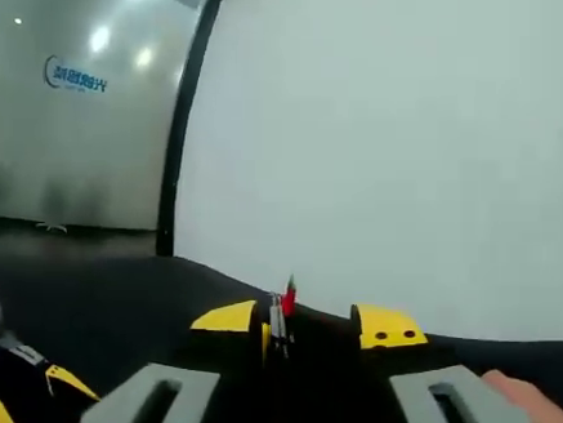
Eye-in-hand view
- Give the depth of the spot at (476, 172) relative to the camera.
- Roughly 0.409 m from the viewpoint.
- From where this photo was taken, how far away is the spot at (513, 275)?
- Depth: 0.359 m.
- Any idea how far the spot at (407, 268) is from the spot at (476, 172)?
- About 0.229 m.
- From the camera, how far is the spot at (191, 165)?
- 0.902 m from the camera.
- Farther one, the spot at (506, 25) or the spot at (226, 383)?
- My answer is the spot at (506, 25).
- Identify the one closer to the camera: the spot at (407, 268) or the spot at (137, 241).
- The spot at (407, 268), I think.
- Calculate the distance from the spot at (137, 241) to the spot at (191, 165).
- Just about 0.341 m.
